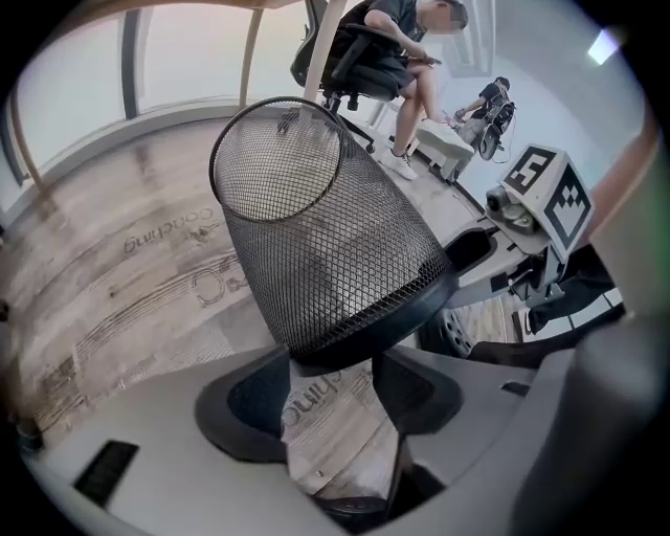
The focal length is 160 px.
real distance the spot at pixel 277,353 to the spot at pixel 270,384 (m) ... 0.017
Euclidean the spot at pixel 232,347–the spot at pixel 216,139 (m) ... 0.792
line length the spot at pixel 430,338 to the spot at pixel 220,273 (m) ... 0.415
